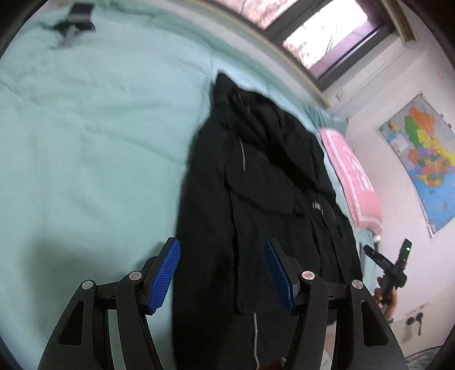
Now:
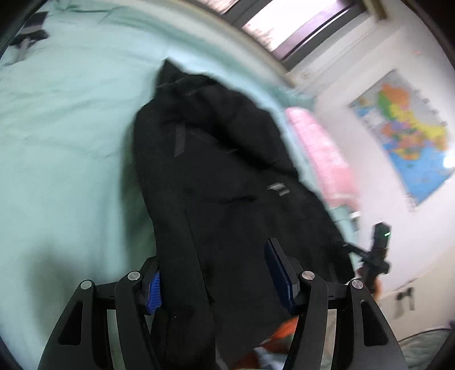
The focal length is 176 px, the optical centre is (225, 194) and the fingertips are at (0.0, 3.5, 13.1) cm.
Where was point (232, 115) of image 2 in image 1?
[285, 136]
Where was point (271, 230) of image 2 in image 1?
[313, 246]
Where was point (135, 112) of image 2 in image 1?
[197, 119]
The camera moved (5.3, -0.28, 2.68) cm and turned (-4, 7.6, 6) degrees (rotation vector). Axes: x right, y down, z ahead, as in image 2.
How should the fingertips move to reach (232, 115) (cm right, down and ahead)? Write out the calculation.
Same point in image 1: (285, 136)
Lens distortion: too large to triangulate
Estimated depth ≈ 27.9 cm
Right of the camera ≈ 1.2 cm
Down from the camera ≈ -13.4 cm
From the fingertips = (right, down, depth) − fingertips = (1.2, -13.4, 27.9) − (0.0, 3.5, 13.1) = (1.2, -16.9, 14.8) cm
Between the fingers? no
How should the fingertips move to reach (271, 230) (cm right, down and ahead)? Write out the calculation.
Same point in image 1: (313, 246)
Lens distortion: too large to triangulate
Estimated depth ≈ 24.8 cm
Right of the camera ≈ 6.7 cm
Down from the camera ≈ 5.3 cm
From the fingertips = (right, down, depth) − fingertips = (6.7, 5.3, 24.8) − (0.0, 3.5, 13.1) = (6.7, 1.8, 11.7) cm
Between the fingers? no
